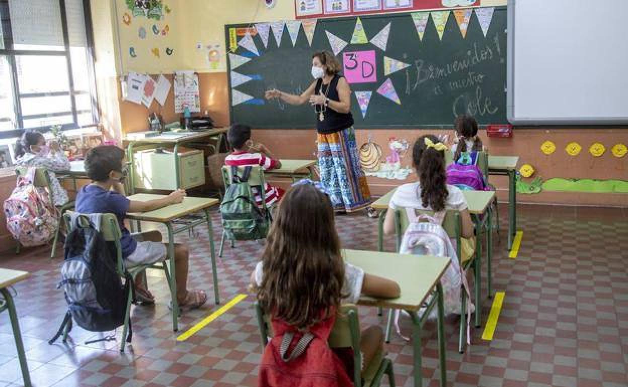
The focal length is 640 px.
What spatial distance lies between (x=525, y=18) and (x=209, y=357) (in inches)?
175

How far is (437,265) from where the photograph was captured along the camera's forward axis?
2.44 meters

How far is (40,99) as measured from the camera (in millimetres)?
6109

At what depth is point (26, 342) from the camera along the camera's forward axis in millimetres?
3568

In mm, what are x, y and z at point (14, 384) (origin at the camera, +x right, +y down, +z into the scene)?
(-1441, 923, 3076)

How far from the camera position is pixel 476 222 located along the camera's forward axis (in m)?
3.45

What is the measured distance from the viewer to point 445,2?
621 cm

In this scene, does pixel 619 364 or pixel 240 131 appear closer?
pixel 619 364

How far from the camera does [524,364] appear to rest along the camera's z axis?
3.03 metres

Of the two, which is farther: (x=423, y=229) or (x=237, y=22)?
(x=237, y=22)

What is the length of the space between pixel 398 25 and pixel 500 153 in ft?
5.39

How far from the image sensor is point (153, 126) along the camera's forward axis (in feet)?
22.7

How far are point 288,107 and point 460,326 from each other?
4383mm

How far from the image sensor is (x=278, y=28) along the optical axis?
6988mm

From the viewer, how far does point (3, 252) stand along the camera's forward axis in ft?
18.0

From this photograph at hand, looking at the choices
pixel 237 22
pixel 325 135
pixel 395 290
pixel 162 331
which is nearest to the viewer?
pixel 395 290

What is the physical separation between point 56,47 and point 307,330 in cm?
534

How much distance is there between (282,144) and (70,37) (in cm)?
248

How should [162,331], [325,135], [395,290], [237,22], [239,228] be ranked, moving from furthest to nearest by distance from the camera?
[237,22] → [325,135] → [239,228] → [162,331] → [395,290]

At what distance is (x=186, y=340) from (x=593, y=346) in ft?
6.96

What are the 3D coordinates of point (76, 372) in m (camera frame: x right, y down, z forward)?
(-1.18, 0.89, 3.18)

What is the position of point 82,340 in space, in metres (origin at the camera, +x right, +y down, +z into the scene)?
(-1.29, 0.82, 3.56)

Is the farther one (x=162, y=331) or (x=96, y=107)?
(x=96, y=107)
